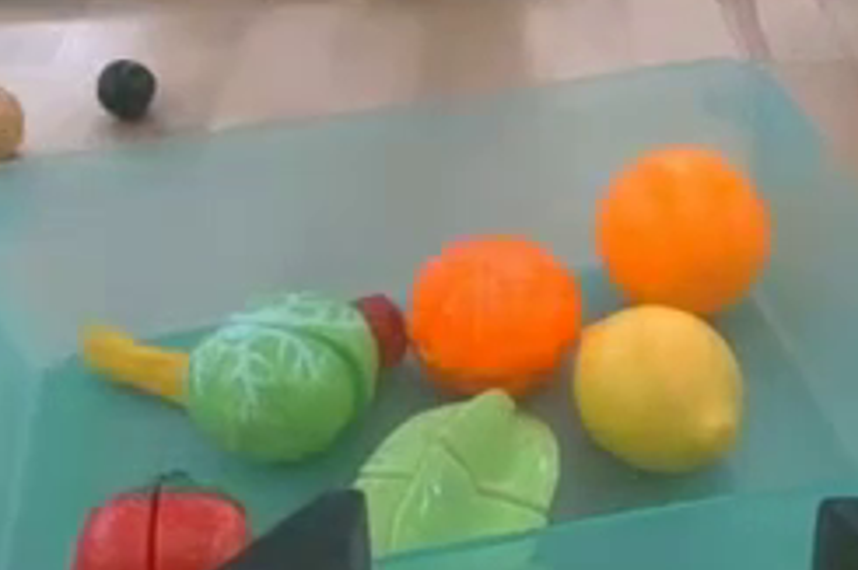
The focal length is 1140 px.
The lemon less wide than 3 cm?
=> no
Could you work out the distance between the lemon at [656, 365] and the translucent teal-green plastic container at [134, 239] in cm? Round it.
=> 18
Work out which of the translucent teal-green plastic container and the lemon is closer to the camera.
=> lemon
